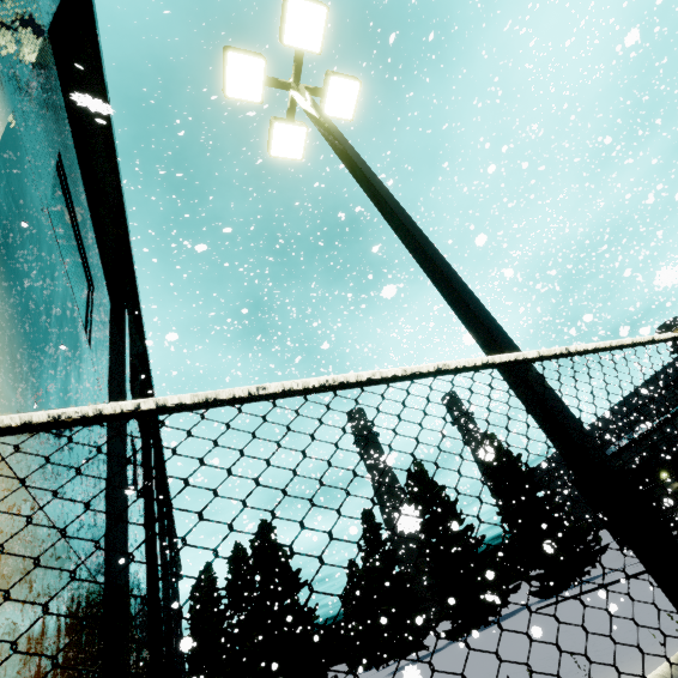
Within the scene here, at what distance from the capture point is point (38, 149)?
7.52 meters

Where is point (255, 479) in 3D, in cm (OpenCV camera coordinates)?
(-33, 56, 151)

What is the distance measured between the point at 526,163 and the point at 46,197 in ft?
33.4

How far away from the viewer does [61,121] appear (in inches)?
387

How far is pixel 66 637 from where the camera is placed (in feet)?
19.5

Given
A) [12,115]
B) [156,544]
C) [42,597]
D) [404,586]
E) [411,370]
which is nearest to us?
[411,370]

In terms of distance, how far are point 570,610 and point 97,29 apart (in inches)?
1057

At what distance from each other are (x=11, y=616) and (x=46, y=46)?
11086 millimetres

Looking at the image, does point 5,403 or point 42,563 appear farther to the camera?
point 42,563

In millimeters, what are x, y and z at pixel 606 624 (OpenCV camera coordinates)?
(8114, 8653, 10953)

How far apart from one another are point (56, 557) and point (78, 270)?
7.41 m

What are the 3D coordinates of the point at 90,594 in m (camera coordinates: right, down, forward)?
(-4.91, 5.10, 7.60)

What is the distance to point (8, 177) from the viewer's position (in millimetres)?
5780

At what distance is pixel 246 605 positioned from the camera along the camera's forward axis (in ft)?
124

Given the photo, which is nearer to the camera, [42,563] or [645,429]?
[42,563]

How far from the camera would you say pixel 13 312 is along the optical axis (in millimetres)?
5369

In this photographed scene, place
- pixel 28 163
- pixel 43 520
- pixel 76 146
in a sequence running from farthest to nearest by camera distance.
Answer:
pixel 76 146 → pixel 28 163 → pixel 43 520

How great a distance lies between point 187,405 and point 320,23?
286 inches

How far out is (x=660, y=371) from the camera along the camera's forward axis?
193ft

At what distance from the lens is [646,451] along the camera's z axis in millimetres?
34819

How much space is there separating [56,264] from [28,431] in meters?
7.98

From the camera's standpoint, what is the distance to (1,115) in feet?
13.8

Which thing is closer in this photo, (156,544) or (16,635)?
(16,635)
